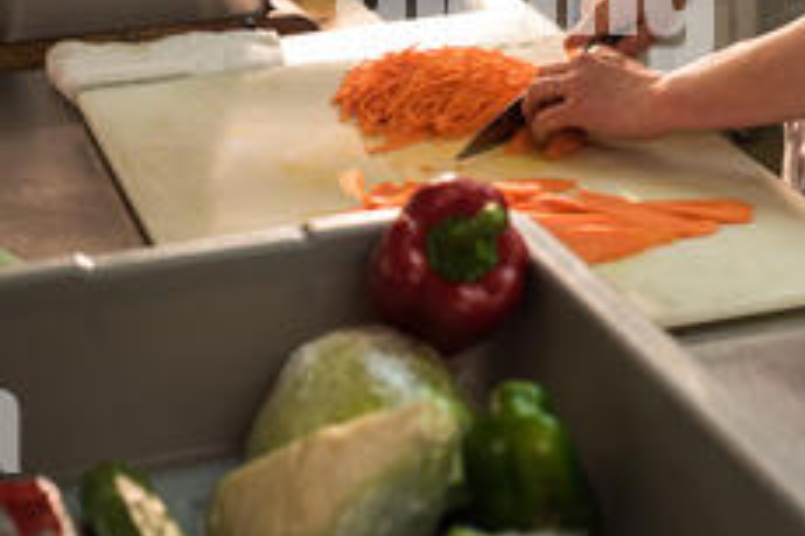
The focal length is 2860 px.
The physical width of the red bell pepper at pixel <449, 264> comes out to 0.3 ft.
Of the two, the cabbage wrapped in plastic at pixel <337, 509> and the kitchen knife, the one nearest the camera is the cabbage wrapped in plastic.
